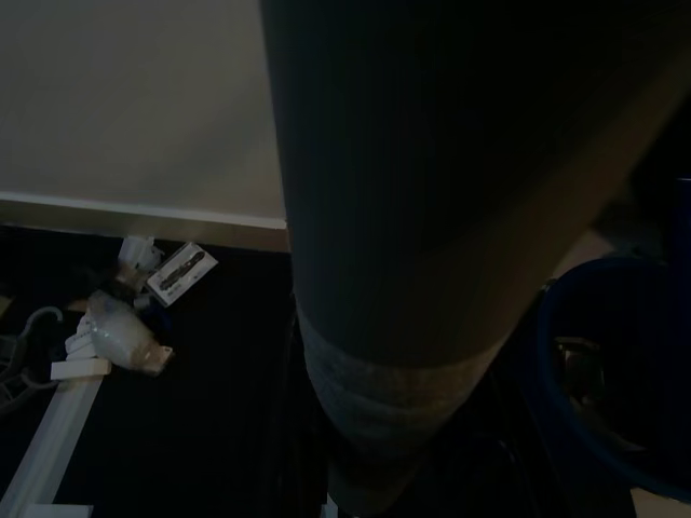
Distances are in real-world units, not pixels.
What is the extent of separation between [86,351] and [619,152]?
0.835 metres

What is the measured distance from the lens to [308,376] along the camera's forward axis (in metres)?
0.067

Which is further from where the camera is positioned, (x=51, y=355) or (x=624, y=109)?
(x=51, y=355)

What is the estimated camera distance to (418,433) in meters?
0.064

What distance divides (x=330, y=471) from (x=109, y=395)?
2.479 feet

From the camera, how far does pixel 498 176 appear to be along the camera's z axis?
0.124 ft

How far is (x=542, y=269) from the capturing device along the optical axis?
4.7 cm

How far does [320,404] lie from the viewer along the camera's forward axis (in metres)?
0.064

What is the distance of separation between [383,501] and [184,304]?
76.6 cm

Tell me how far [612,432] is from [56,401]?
843 millimetres

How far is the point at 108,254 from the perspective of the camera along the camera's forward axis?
842 millimetres

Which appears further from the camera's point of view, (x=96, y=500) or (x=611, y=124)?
(x=96, y=500)

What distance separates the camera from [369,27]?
0.034 metres

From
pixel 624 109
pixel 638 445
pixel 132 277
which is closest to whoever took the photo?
pixel 624 109

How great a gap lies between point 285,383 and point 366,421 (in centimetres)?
1.3

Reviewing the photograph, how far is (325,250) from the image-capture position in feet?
0.155

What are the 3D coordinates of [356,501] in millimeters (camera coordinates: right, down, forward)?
(2, 45, 81)

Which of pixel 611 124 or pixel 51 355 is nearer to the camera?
pixel 611 124

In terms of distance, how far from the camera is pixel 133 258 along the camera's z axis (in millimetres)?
835

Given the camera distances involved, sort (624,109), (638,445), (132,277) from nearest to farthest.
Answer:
(624,109) < (638,445) < (132,277)

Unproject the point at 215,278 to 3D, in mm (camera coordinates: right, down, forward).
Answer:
(-245, 38, 818)

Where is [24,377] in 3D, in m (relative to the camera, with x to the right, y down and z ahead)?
(-0.518, 0.191, 0.700)
